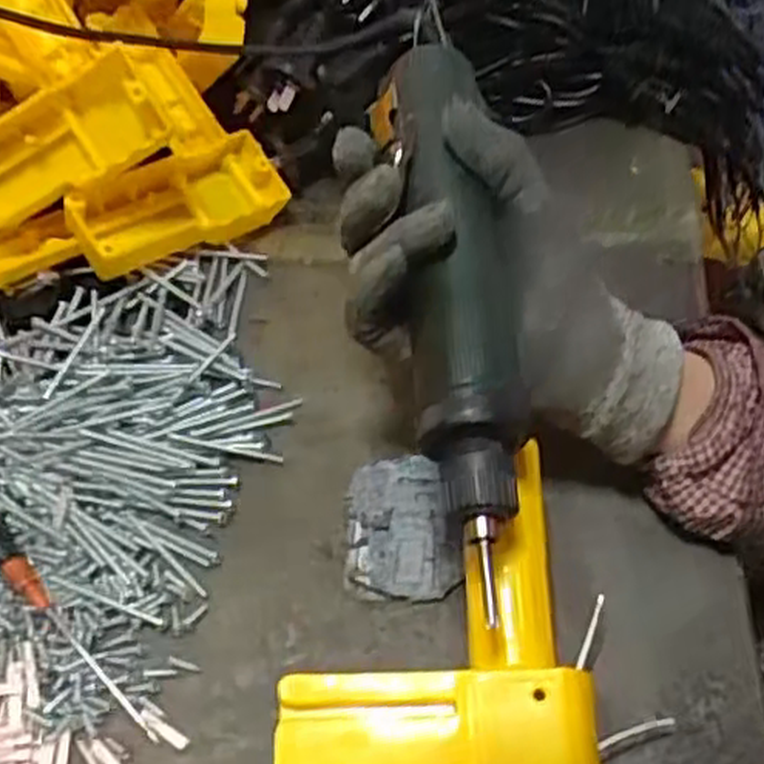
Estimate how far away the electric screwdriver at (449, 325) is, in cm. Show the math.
Opposite edges: (442, 42), (482, 550)
Real size across the line of sight ≈ 20.2 cm
Size in the image = √((482 - 442)² + (550 - 42)²) = 510 px
Focal length ≈ 880 px
Distance from the camera = focal length × real size / size in the image = 880 × 20.2 / 510 = 34.9 cm
